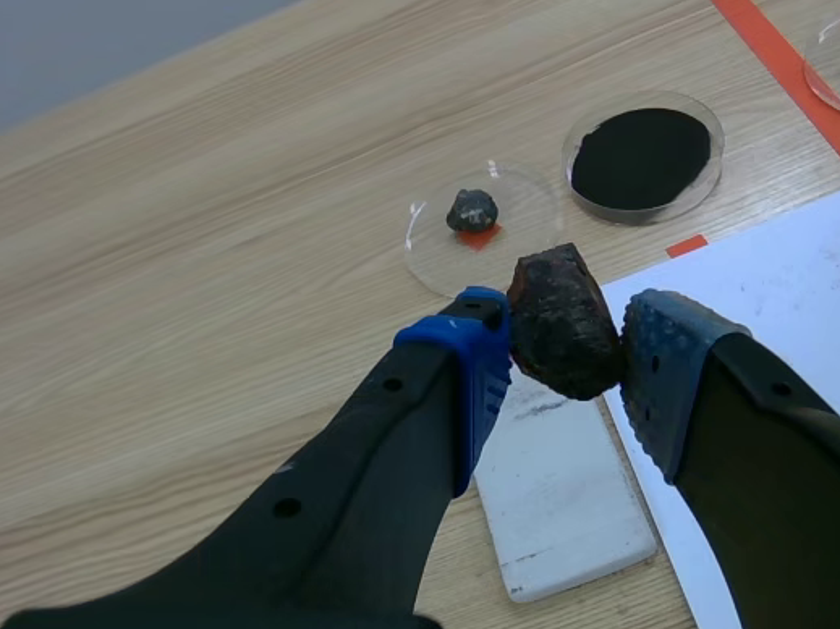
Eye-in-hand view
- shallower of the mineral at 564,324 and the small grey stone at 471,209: mineral
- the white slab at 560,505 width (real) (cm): 6
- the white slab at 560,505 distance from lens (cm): 27
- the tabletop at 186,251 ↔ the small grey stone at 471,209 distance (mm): 209
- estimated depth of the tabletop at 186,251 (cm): 42
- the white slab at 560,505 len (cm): 9
